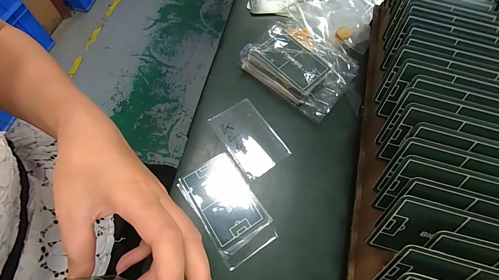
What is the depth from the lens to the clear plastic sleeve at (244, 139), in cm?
27.9
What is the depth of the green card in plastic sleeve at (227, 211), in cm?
24.7
